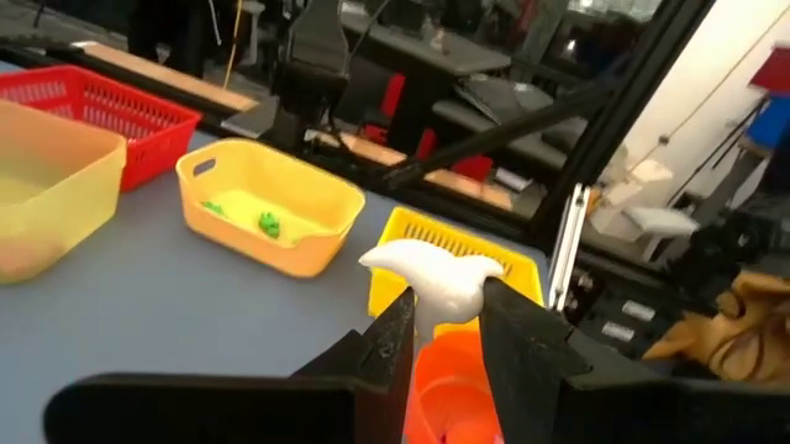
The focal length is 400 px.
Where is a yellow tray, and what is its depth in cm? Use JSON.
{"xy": [240, 178], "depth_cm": 41.1}
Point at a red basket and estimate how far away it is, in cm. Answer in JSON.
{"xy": [67, 91], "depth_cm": 41.7}
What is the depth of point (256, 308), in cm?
31.0
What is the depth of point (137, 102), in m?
0.426
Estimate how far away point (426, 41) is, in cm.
85.5
